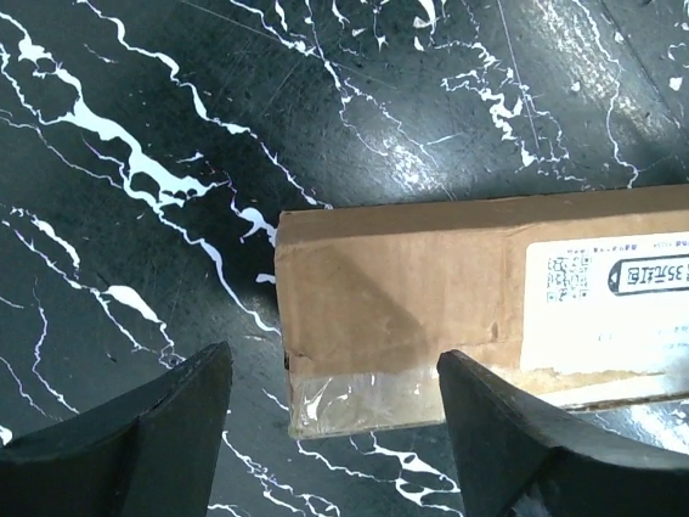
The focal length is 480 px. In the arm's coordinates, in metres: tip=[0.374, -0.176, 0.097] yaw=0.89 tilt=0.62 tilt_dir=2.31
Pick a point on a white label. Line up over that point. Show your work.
White label: at (632, 303)
Where the gripper would land: (335, 345)
Gap right in the image ≈ 0.105 m
Gap up in the image ≈ 0.014 m
Image right, in the arm's axes = (cos(yaw), sin(yaw)) = (cos(0.89), sin(0.89)) = (0.629, 0.777)
Image up, in the arm's axes = (-sin(yaw), cos(yaw)) = (-0.777, 0.629)
Move = gap right × image right + gap up × image up = 0.105 × (0.629, 0.777) + 0.014 × (-0.777, 0.629) = (0.055, 0.090) m
Target = tip + move = (0.374, -0.176) + (0.055, 0.090) = (0.429, -0.086) m
Distance to move = √(0.055² + 0.090²) = 0.105 m
Already lined up (within 0.02 m)? 0.105 ≥ 0.02, so no
